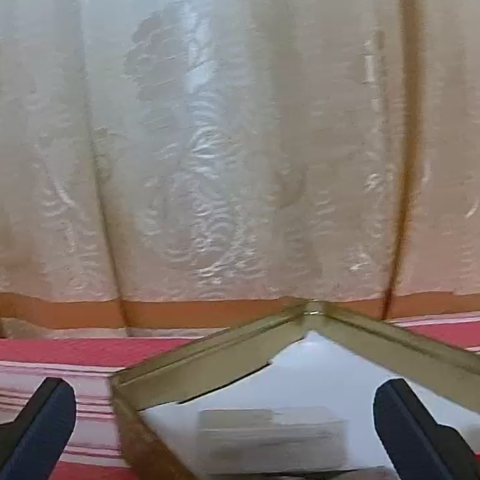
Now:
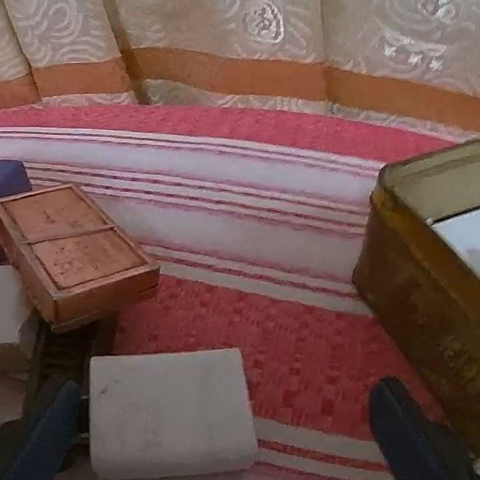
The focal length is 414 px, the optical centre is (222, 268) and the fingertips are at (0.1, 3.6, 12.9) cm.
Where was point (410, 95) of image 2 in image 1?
[186, 311]
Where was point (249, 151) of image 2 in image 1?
[64, 372]
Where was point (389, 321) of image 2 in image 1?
[138, 470]
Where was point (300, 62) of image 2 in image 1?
[99, 301]
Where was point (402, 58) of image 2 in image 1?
[174, 284]
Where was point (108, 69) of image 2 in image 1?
out of view
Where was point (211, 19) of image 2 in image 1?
[37, 272]
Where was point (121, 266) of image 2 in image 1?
out of view
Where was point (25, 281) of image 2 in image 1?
out of view
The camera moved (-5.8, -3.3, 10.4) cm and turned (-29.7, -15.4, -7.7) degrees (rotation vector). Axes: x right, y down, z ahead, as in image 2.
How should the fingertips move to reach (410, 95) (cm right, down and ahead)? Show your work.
In image 1: (186, 311)
Lens distortion: too large to triangulate
Depth by eye: about 25.9 cm
Right of the camera: about 13.6 cm
Down from the camera: about -12.6 cm
Offset = (right, down, depth) - fingertips = (13.6, -12.6, 25.9) - (0.1, 3.6, 12.9) = (13.5, -16.2, 13.0) cm
Would the fingertips close on that exact spot? no
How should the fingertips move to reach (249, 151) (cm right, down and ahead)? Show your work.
In image 1: (64, 372)
Lens distortion: too large to triangulate
Depth by eye: about 25.0 cm
Right of the camera: about 1.7 cm
Down from the camera: about -7.3 cm
Offset = (right, down, depth) - fingertips = (1.7, -7.3, 25.0) - (0.1, 3.6, 12.9) = (1.6, -10.9, 12.1) cm
Would the fingertips close on that exact spot? no
